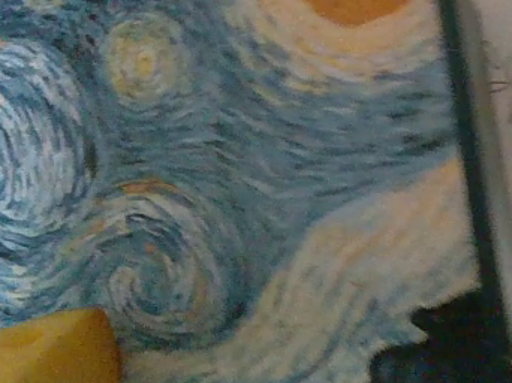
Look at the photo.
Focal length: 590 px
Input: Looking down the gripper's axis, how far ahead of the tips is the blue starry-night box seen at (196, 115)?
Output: roughly 1.1 cm
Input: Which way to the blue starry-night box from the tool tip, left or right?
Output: left
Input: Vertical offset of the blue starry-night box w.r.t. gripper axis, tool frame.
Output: up by 3.4 cm
